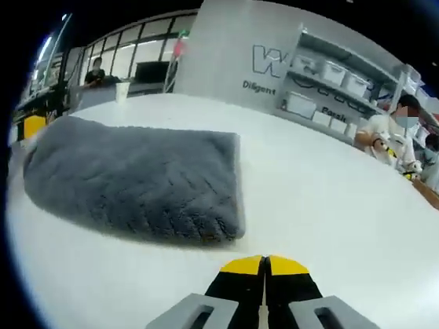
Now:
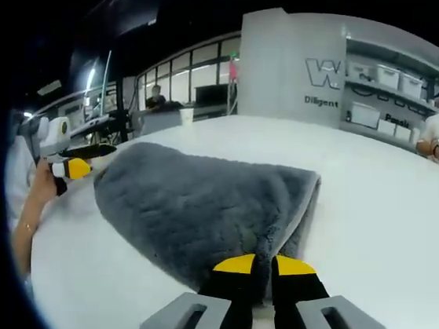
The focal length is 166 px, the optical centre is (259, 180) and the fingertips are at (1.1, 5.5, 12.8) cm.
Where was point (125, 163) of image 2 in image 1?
[54, 139]
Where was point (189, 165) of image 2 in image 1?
[115, 135]
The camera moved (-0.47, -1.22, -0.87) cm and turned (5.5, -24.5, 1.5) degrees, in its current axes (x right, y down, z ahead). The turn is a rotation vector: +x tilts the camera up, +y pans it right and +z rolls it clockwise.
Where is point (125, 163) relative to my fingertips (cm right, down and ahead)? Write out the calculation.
In image 1: (54, 139)
Lens distortion: too large to triangulate
Estimated depth ≈ 19.6 cm
Right of the camera ≈ -21.0 cm
Down from the camera ≈ -2.6 cm
Offset = (right, down, depth) − fingertips = (-21.0, -2.6, 19.6) − (1.1, 5.5, 12.8) = (-22.1, -8.1, 6.8) cm
Between the fingers? no
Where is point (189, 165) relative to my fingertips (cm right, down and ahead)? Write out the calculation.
In image 1: (115, 135)
Lens distortion: too large to triangulate
Estimated depth ≈ 21.9 cm
Right of the camera ≈ -9.8 cm
Down from the camera ≈ -2.1 cm
Offset = (right, down, depth) − fingertips = (-9.8, -2.1, 21.9) − (1.1, 5.5, 12.8) = (-10.9, -7.6, 9.1) cm
Between the fingers? no
